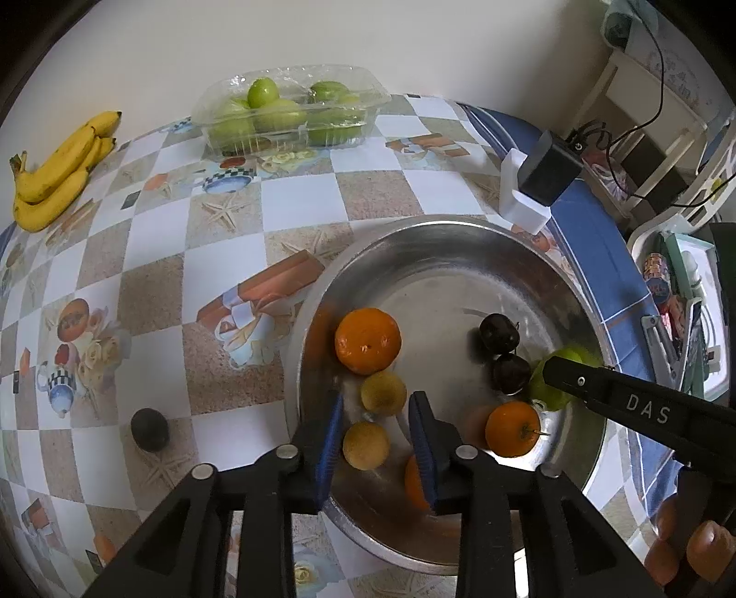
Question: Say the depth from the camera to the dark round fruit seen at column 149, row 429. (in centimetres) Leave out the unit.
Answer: 11.8

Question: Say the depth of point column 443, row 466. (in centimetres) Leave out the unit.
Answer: 7.2

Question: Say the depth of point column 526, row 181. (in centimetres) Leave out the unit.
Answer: 21.2

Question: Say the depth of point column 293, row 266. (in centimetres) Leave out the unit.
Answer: 19.0

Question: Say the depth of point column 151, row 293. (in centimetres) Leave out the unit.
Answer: 16.4

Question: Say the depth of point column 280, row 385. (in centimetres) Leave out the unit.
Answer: 16.1

